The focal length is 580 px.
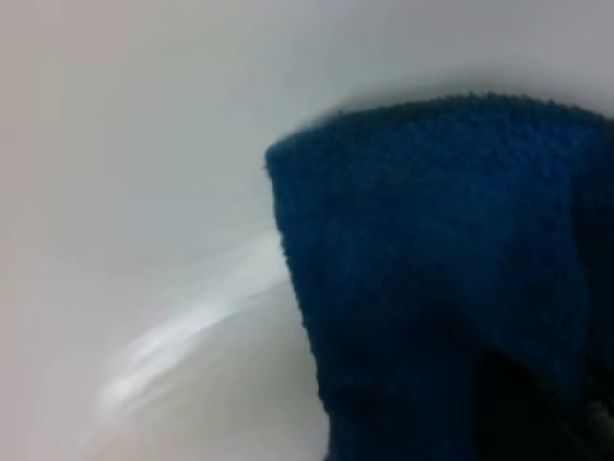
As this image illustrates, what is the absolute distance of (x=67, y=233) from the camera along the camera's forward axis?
0.121 m

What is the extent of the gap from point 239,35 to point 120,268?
0.053 m

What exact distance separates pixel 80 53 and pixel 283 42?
1.55 inches

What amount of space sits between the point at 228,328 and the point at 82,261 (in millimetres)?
33

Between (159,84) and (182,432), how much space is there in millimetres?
76

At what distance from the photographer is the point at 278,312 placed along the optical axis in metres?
0.124

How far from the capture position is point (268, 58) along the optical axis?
0.110 metres

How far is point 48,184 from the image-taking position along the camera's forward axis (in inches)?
4.70

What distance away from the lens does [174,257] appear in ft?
0.397

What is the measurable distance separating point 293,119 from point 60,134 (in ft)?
0.152

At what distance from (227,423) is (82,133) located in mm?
68

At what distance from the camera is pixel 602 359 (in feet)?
0.393

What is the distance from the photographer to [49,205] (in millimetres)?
120

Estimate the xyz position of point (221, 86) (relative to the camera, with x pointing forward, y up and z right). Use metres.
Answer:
(0.112, 0.028, -0.015)

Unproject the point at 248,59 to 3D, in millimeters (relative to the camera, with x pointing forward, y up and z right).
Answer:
(111, 33, -10)

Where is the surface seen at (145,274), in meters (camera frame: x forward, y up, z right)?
(0.122, -0.008, -0.033)

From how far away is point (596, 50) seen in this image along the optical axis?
0.352ft

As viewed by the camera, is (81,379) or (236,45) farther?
(81,379)

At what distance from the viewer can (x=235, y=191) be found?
117 millimetres
